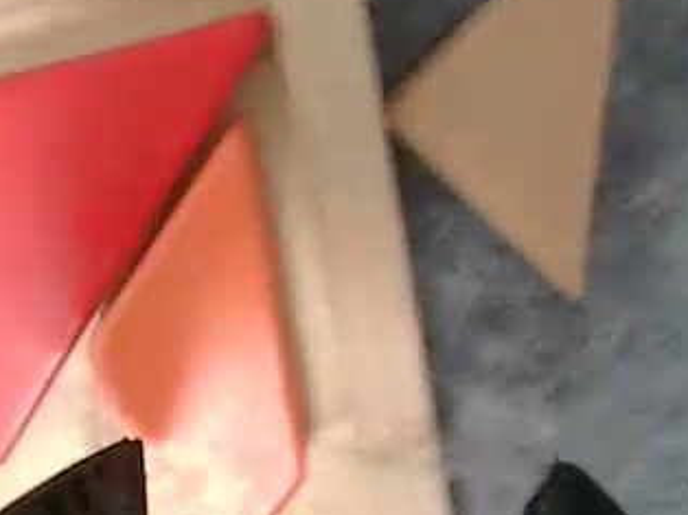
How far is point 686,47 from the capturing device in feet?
0.41

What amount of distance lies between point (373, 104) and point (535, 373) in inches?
1.82

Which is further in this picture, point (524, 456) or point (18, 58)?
point (524, 456)

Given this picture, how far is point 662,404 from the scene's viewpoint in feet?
0.46

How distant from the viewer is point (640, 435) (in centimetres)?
14.2

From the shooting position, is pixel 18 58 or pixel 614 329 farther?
pixel 614 329

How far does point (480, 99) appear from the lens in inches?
4.74

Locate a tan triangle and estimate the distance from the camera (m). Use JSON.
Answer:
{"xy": [520, 108], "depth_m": 0.121}

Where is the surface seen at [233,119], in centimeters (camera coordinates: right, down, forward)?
(-1.3, -1.7, 12.0)

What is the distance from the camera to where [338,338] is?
0.419 ft

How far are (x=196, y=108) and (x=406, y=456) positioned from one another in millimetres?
54

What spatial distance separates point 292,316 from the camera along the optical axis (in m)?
0.13

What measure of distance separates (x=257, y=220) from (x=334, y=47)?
0.02 meters

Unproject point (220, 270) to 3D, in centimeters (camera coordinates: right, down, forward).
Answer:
(-1.6, 0.2, 12.4)

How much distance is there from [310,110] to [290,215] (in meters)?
0.01

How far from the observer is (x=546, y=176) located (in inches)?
4.88

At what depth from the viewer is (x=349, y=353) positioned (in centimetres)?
12.8

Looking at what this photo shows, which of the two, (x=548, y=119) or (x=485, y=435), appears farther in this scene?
(x=485, y=435)
